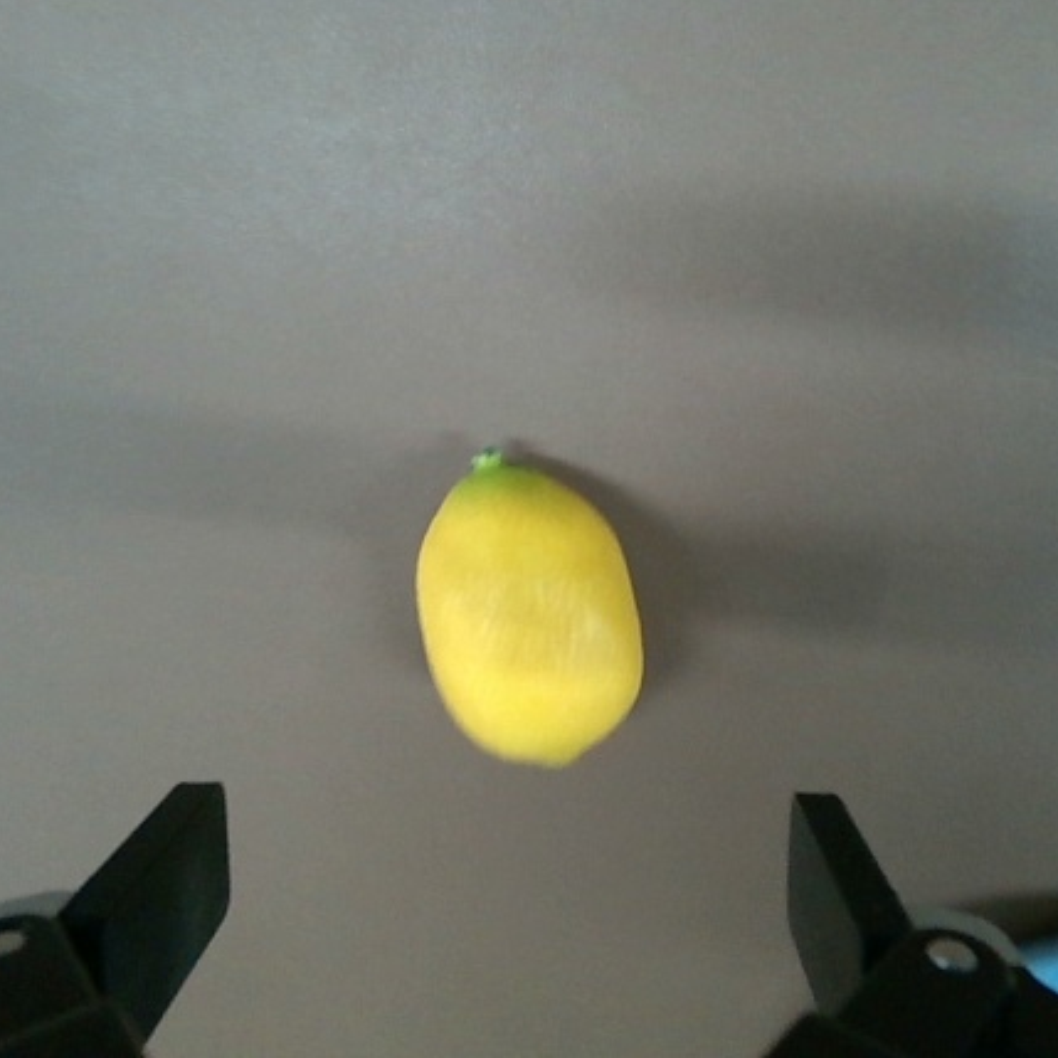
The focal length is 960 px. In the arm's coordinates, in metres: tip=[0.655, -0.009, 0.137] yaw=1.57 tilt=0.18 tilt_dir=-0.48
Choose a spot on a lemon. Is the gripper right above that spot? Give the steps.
Lemon: pixel (529, 615)
Going straight down, the gripper lands at: (560, 620)
Error right in the image ≈ -0.009 m
Error up in the image ≈ 0.002 m
Image right, in the arm's axes = (cos(yaw), sin(yaw)) = (cos(1.57), sin(1.57)) = (0.001, 1.000)
Image up, in the arm's axes = (-sin(yaw), cos(yaw)) = (-1.000, 0.001)
Move = error right × image right + error up × image up = -0.009 × (0.001, 1.000) + 0.002 × (-1.000, 0.001) = (-0.002, -0.009) m
Goal = tip + move = (0.655, -0.009) + (-0.002, -0.009) = (0.653, -0.018) m
Length of the move = √((-0.002)² + (-0.009)²) = 0.009 m
Lined up (within 0.02 m)? 0.009 < 0.02, so yes
